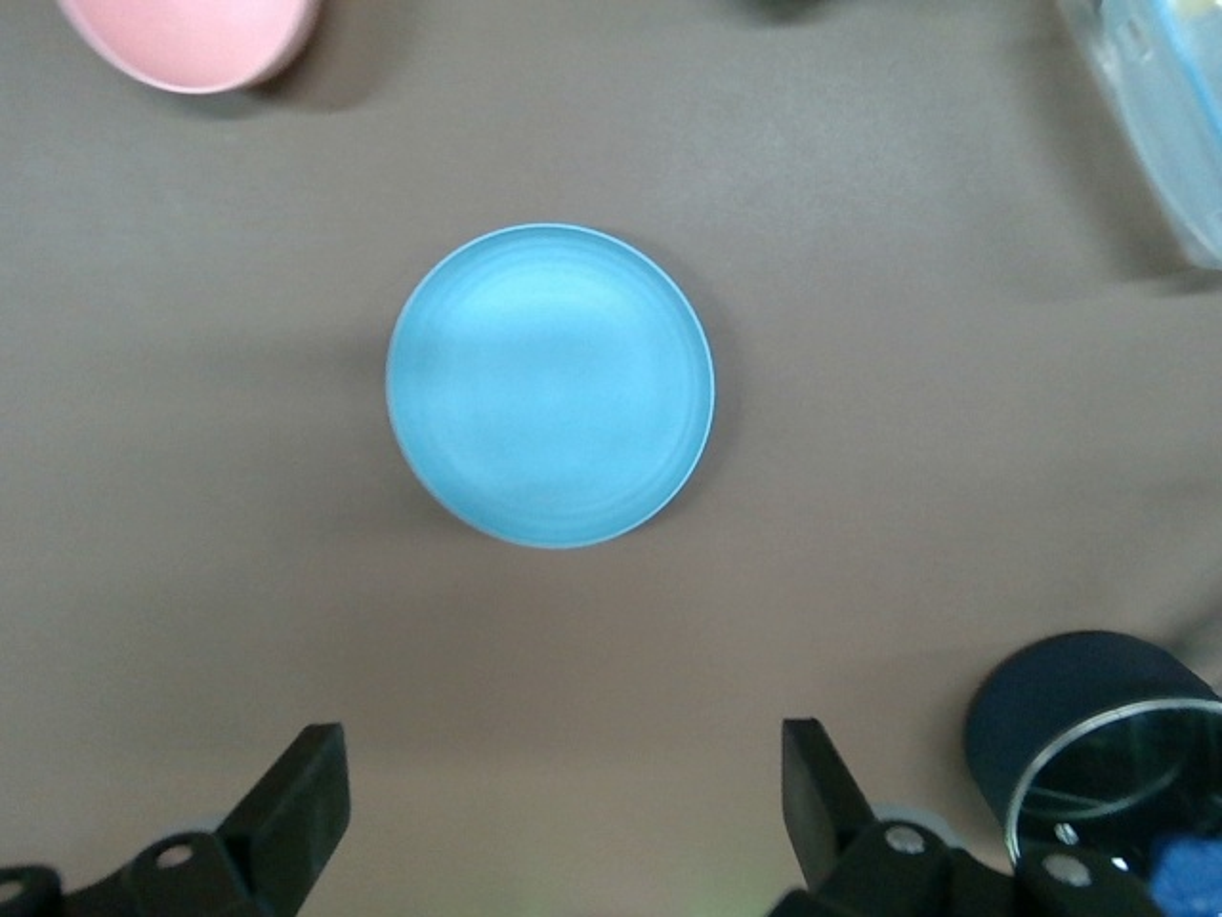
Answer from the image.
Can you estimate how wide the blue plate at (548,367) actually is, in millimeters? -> 205mm
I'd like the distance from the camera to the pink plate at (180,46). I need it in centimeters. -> 41.5cm
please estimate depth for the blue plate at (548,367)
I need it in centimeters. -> 46.4cm
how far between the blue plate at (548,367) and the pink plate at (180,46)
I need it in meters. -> 0.275m
